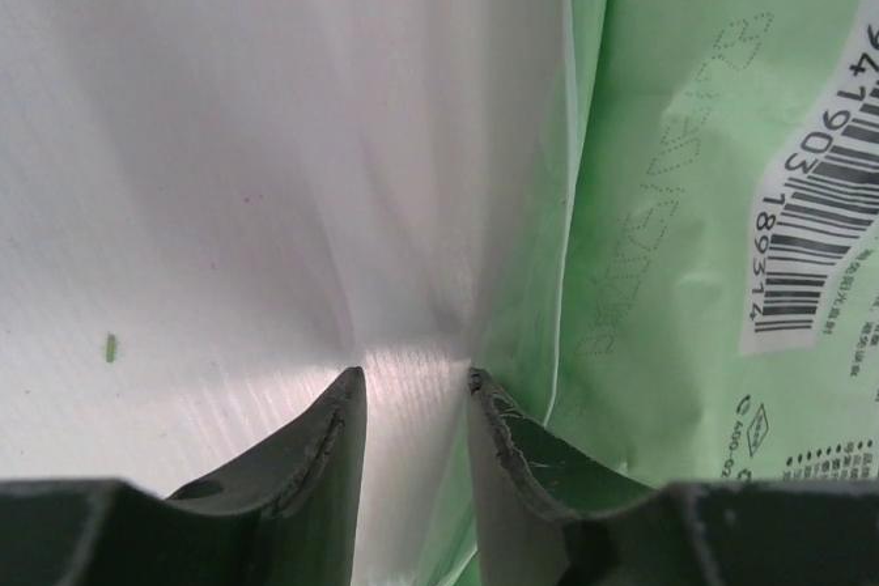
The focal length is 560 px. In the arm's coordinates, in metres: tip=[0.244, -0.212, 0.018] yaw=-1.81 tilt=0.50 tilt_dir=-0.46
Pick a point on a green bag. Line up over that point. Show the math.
Green bag: pixel (729, 336)
Spot straight below the gripper: (411, 361)
Gap right in the picture ~ 0.071 m
Gap up in the picture ~ 0.018 m
Picture right, in the arm's axes = (cos(yaw), sin(yaw)) = (cos(-1.81), sin(-1.81)) = (-0.237, -0.972)
Picture up, in the arm's axes = (-sin(yaw), cos(yaw)) = (0.972, -0.237)
Move = gap right * picture right + gap up * picture up = 0.071 * (-0.237, -0.972) + 0.018 * (0.972, -0.237) = (0.001, -0.073) m
Goal = tip + move = (0.244, -0.212) + (0.001, -0.073) = (0.245, -0.285) m
Distance to move = sqrt(0.001**2 + (-0.073)**2) = 0.073 m
Lined up before the move (within 0.02 m)? 0.073 >= 0.02, so no
